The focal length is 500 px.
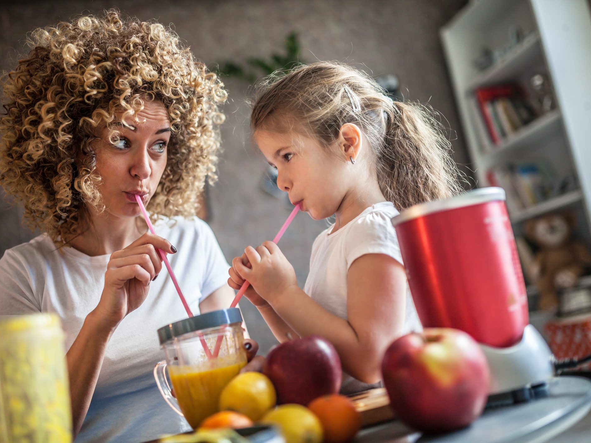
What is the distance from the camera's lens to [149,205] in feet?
4.50

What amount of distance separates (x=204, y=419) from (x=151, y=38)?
0.89m

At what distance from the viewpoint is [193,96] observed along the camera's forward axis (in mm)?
1227

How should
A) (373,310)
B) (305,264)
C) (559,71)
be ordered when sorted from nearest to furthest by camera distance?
(373,310) → (559,71) → (305,264)

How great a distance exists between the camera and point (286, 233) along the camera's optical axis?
3.03 metres

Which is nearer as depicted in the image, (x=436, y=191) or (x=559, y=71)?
(x=436, y=191)

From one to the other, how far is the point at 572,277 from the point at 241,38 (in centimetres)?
237

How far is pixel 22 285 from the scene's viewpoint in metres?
1.17

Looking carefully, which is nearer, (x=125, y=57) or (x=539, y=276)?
(x=125, y=57)

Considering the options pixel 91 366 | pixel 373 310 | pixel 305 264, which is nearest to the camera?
pixel 373 310

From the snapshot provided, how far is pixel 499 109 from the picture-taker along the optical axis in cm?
304

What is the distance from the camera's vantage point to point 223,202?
9.94 ft

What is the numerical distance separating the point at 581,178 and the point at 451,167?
154 cm

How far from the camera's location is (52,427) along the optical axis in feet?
1.50

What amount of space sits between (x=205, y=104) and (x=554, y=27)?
7.01ft

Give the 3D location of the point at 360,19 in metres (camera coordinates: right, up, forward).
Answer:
(0.44, 1.37, 3.37)

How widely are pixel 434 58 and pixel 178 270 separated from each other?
2.77 m

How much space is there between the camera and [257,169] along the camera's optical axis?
3.08 meters

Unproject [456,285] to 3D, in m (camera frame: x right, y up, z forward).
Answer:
(0.18, -0.07, 0.56)

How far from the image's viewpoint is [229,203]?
9.96 feet

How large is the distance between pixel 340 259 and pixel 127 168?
529 millimetres

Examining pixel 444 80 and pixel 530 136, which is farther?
pixel 444 80

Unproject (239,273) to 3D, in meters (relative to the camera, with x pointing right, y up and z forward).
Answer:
(-0.10, -0.09, 0.85)
